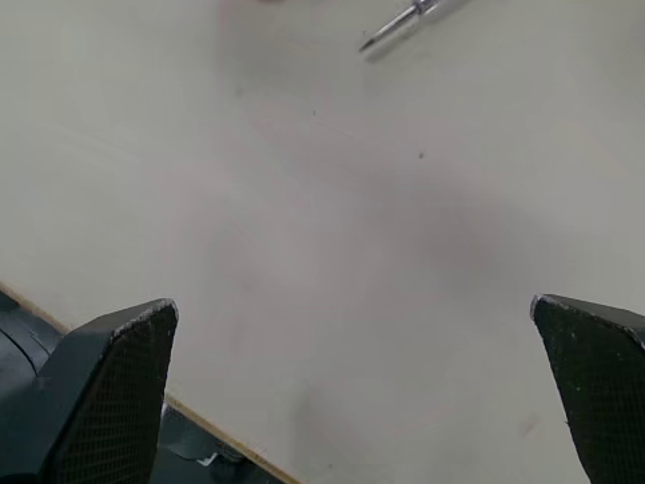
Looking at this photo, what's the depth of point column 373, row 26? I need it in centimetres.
Approx. 16.7 cm
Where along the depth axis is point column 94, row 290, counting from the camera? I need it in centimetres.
Approx. 14.7 cm
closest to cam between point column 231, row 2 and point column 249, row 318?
Point column 249, row 318
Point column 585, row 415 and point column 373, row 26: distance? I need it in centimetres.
Approx. 13.0 cm
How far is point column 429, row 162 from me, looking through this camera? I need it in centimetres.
Approx. 15.0 cm
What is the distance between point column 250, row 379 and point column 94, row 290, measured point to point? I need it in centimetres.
Approx. 5.3 cm
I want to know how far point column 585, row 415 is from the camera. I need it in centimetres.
Approx. 8.4 cm
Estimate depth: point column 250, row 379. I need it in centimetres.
Approx. 13.4 cm
